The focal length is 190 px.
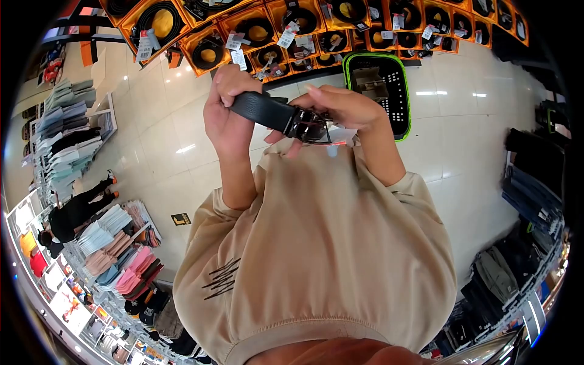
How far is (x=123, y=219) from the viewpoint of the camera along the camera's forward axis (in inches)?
55.16

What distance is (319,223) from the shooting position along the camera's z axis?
267 mm

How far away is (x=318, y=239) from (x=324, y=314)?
10.2cm

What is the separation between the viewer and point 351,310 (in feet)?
0.522

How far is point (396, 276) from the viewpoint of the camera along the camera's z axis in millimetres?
189

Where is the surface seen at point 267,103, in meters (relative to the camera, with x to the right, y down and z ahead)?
(-0.027, -0.102, 0.212)

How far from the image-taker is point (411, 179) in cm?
32.8

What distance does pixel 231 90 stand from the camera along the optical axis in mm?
187

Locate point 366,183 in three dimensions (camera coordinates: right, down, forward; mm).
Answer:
(170, -7, 392)

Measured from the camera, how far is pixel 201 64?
0.498 m

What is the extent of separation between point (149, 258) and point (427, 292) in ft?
8.116

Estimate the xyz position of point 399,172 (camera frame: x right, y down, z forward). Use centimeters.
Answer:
(20.9, -2.8, 31.6)

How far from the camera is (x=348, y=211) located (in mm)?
282

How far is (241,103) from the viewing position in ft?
0.702
